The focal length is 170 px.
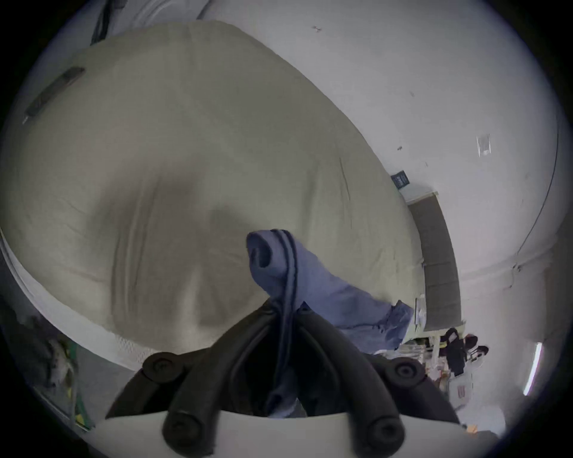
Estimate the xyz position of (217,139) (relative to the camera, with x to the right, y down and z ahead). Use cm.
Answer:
(-10.5, -13.7, 22.0)

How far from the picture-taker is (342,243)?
356 millimetres

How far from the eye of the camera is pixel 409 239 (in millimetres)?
921

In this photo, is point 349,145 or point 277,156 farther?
point 349,145

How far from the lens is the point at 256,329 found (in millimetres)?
72

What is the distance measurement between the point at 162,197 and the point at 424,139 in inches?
57.38

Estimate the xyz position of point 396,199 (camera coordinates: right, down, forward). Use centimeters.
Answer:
(73.9, -20.6, 97.8)

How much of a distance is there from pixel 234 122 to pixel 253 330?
306 mm

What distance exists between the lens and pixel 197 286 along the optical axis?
0.526 ft

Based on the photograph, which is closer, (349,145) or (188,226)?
(188,226)

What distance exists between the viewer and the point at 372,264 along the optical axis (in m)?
0.44

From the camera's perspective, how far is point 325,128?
1.681 ft

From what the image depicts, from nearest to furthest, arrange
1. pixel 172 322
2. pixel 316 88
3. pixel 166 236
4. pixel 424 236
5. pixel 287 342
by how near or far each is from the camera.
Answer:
1. pixel 287 342
2. pixel 172 322
3. pixel 166 236
4. pixel 316 88
5. pixel 424 236

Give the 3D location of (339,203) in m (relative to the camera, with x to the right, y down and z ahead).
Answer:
(0.127, -0.063, 0.395)

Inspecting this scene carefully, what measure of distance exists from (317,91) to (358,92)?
268 mm

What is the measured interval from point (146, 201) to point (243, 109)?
256 mm

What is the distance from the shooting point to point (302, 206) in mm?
303

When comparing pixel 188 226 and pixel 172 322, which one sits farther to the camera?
pixel 188 226

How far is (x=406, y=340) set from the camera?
610mm

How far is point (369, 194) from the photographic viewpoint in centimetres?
57.7

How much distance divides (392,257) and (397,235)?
208 millimetres

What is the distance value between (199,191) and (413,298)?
1.06 meters

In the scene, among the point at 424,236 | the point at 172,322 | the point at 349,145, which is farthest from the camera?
the point at 424,236
